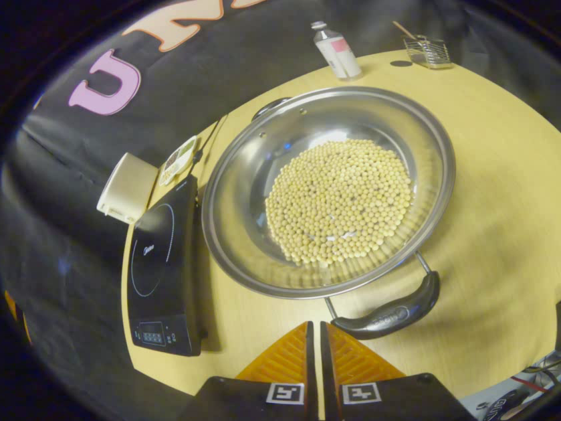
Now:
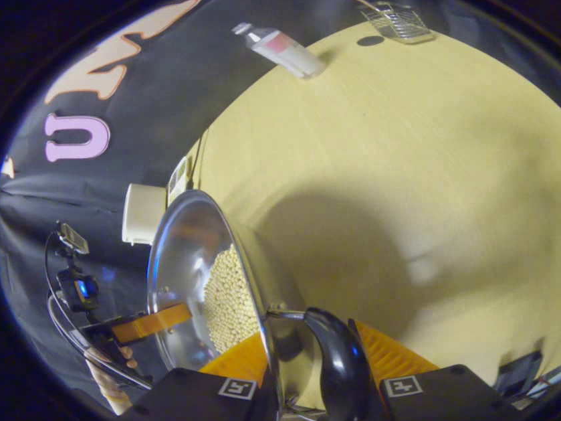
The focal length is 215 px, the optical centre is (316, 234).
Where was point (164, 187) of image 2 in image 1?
[156, 165]
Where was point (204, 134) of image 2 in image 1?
[223, 118]
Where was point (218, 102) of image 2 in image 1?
[248, 91]
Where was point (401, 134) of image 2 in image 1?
hidden
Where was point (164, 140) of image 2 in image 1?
[180, 115]
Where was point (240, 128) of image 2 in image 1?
hidden
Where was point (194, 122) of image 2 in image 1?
[216, 105]
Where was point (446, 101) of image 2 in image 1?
[460, 105]
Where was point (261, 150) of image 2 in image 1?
hidden
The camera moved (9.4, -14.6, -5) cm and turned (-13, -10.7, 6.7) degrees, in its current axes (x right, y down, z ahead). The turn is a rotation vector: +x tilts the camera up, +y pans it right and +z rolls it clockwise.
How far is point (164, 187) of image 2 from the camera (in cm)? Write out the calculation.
In image 1: (156, 165)
Lens distortion: too large to triangulate
Depth by eye ≈ 74.6 cm
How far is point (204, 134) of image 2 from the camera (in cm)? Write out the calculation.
In image 1: (223, 118)
Lens distortion: too large to triangulate
Depth by eye ≈ 55.3 cm
